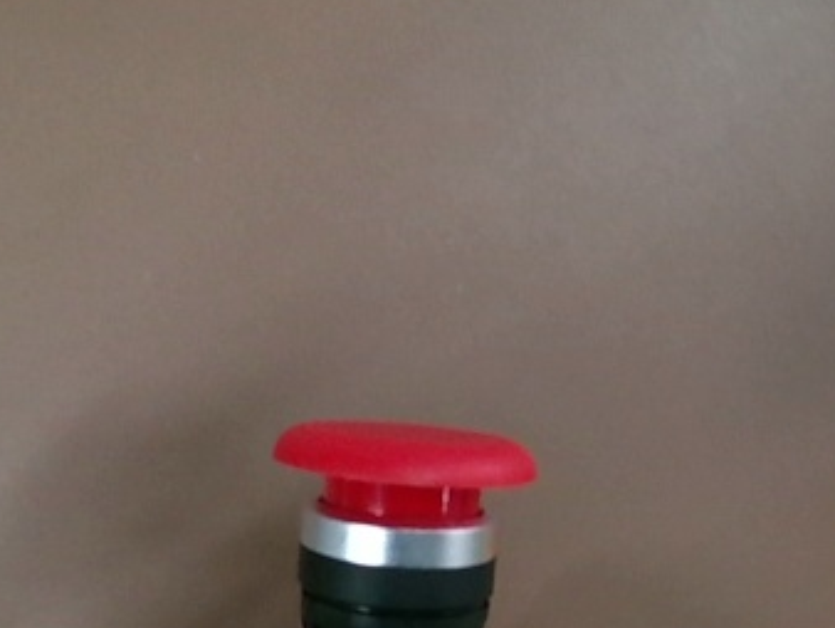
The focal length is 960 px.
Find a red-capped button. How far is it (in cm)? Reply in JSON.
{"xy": [394, 473], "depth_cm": 12.9}
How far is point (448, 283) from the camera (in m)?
0.430
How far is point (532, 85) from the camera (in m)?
0.420
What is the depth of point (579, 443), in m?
0.439
